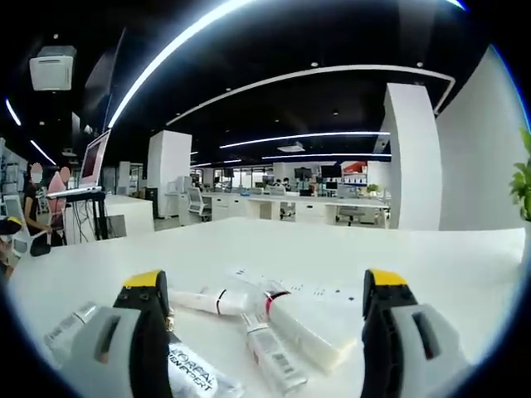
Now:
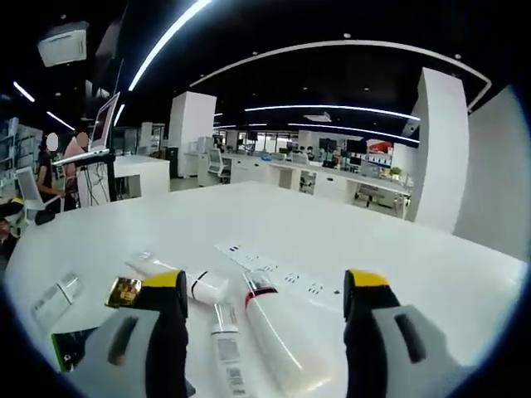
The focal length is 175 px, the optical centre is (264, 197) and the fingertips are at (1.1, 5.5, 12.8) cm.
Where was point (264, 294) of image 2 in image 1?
[280, 296]
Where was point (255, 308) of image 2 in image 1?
[278, 308]
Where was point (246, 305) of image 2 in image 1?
[267, 310]
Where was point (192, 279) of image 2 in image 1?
[214, 299]
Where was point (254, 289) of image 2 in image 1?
[270, 295]
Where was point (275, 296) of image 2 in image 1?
[289, 297]
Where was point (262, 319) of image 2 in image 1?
[286, 315]
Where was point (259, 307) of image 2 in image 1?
[280, 306]
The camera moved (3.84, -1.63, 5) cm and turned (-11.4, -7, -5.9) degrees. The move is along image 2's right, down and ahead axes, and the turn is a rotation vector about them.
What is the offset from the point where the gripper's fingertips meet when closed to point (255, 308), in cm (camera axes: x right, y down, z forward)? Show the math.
In image 1: (278, 308)
Lens distortion: significant, but it mostly cancels in the depth
Without the rotation = (278, 308) rotated by (11.4, 7, 5.9) degrees = (289, 267)
Parallax in y = 267 − 308 = -41 px
Pixels from centre = 267 − 197 = 70 px
Depth = (focal length × move down − pixels from centre × move ahead) / parallax = (175 × (-1.63) − 70 × 5) / (-41) = (-285.25 − 350) / (-41) = -635.25 / (-41) = 15.5 cm
Right of the camera ≈ -0.9 cm
Down from the camera ≈ 11.5 cm
From the fingertips = (right, down, depth) − fingertips = (-0.9, 11.5, 15.5) − (1.1, 5.5, 12.8) = (-2.0, 6.0, 2.7) cm
Is that point where the fingertips would close? no
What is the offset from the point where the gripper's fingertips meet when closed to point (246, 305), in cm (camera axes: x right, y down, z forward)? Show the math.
In image 1: (267, 310)
Lens distortion: significant, but it mostly cancels in the depth
Without the rotation = (267, 310) rotated by (11.4, 7, 5.9) degrees = (278, 267)
Parallax in y = 267 − 305 = -38 px
Pixels from centre = 267 − 197 = 70 px
Depth = (focal length × move down − pixels from centre × move ahead) / parallax = (175 × (-1.63) − 70 × 5) / (-38) = (-285.25 − 350) / (-38) = -635.25 / (-38) = 16.7 cm
Right of the camera ≈ -2.0 cm
Down from the camera ≈ 12.0 cm
From the fingertips = (right, down, depth) − fingertips = (-2.0, 12.0, 16.7) − (1.1, 5.5, 12.8) = (-3.1, 6.5, 3.9) cm
Is that point where the fingertips would close? no
